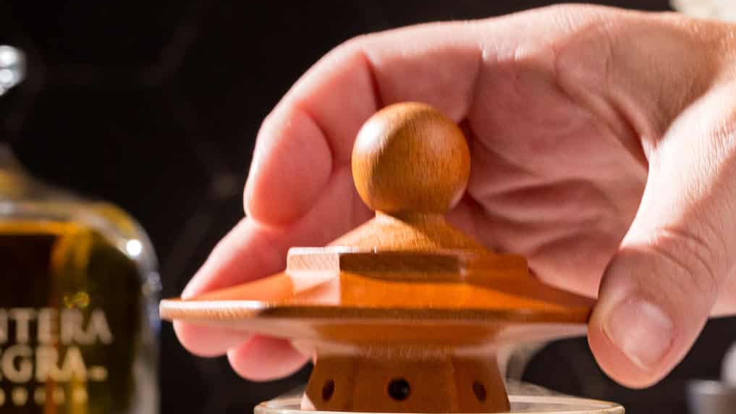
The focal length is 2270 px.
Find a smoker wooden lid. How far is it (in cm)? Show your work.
Pixel: (399, 263)
Edges: (161, 307), (586, 299)
Size in pixels = sqrt((586 - 161)^2 + (307 - 299)^2) = 425 px
Actual size ≈ 9.1 cm
Distance from the camera = focal length * actual size / size in pixels = 2270 * 9.1 / 425 = 48.6 cm
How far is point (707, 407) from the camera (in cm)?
75.1
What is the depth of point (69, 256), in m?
0.744
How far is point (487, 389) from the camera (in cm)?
50.6
